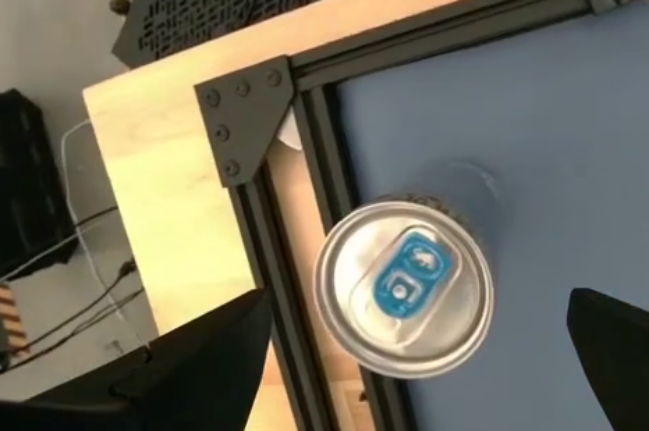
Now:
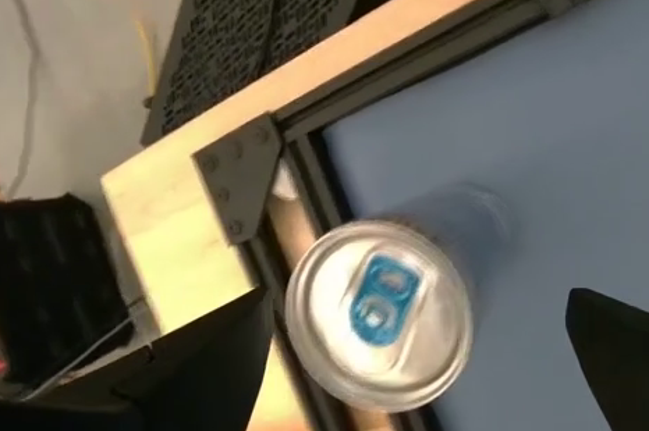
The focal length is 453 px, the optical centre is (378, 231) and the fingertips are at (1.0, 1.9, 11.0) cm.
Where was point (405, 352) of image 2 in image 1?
[424, 325]
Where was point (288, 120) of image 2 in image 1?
[304, 67]
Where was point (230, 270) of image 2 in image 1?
[218, 209]
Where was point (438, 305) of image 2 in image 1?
[463, 286]
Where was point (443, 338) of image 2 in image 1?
[463, 316]
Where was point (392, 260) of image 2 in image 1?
[425, 241]
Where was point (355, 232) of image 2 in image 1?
[391, 210]
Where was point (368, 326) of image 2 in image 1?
[391, 298]
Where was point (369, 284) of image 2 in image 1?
[399, 260]
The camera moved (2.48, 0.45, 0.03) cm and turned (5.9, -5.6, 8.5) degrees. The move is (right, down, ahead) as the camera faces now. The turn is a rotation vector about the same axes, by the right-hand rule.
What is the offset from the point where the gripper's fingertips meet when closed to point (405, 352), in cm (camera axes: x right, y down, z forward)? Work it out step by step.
In image 1: (424, 325)
Lens distortion: small
Without the rotation = (424, 325) rotated by (-5.9, 5.6, -8.5) degrees = (489, 365)
Parallax in x = 489 − 405 = 84 px
Pixels from centre = 489 − 378 = 111 px
Depth = (focal length × move right − pixels from centre × move ahead) / parallax = (453 × 2.48 − 111 × 0.03) / 84 = (1123.44 − 3.33) / 84 = 1120.11 / 84 = 13.3 cm
Right of the camera = (x − centre x) × depth / focal length = (405 − 378) × 13.3 / 453 = 0.8 cm
Down from the camera = (y − centre y) × depth / focal length = (352 − 231) × 13.3 / 453 = 3.6 cm
From the fingertips = (right, down, depth) − fingertips = (0.8, 3.6, 13.3) − (1.0, 1.9, 11.0) = (-0.2, 1.7, 2.3) cm
Between the fingers? no
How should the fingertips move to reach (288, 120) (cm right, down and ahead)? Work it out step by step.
In image 1: (304, 67)
Lens distortion: small
Without the rotation = (304, 67) rotated by (-5.9, 5.6, -8.5) degrees = (331, 129)
Parallax in x = 331 − 288 = 43 px
Pixels from centre = 331 − 378 = -47 px
Depth = (focal length × move right − pixels from centre × move ahead) / parallax = (453 × 2.48 − (-47) × 0.03) / 43 = (1123.44 − (-1.41)) / 43 = 1124.85 / 43 = 26.2 cm
Right of the camera = (x − centre x) × depth / focal length = (288 − 378) × 26.2 / 453 = -5.2 cm
Down from the camera = (y − centre y) × depth / focal length = (120 − 231) × 26.2 / 453 = -6.4 cm
From the fingertips = (right, down, depth) − fingertips = (-5.2, -6.4, 26.2) − (1.0, 1.9, 11.0) = (-6.2, -8.3, 15.2) cm
Between the fingers? no
